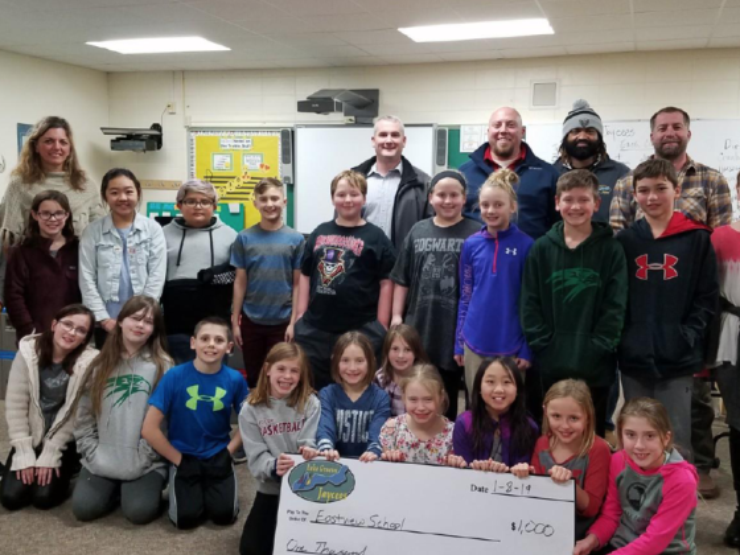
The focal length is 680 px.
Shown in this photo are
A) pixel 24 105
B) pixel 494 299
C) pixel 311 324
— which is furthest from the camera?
pixel 24 105

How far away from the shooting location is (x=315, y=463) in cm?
218

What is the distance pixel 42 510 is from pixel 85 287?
0.91 metres

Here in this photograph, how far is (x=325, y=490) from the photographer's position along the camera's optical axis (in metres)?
2.15

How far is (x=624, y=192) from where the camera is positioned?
272cm

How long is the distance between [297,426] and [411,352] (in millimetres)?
488

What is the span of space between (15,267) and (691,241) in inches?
106

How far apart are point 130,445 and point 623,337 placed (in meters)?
1.88

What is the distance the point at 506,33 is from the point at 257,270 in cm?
334

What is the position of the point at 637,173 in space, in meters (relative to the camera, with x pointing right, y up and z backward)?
(0.91, 0.35, -2.29)

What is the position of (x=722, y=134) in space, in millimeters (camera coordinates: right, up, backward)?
(3002, 1222, -5742)

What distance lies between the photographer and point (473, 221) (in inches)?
105

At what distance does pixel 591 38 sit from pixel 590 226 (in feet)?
12.4

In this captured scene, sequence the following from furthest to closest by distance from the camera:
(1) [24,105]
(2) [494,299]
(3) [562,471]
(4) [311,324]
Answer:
(1) [24,105] > (4) [311,324] > (2) [494,299] > (3) [562,471]

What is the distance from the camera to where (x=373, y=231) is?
9.38ft

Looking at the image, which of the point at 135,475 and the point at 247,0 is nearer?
the point at 135,475

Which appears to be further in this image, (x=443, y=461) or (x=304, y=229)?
(x=304, y=229)

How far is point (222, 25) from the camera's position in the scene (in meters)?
5.34

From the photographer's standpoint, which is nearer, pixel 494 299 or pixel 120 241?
pixel 494 299

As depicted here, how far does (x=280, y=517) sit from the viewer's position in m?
2.15

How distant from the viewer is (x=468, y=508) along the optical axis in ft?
6.67

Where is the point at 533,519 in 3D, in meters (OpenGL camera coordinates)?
(0.48, -0.71, -1.98)

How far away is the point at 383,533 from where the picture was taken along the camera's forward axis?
207 centimetres
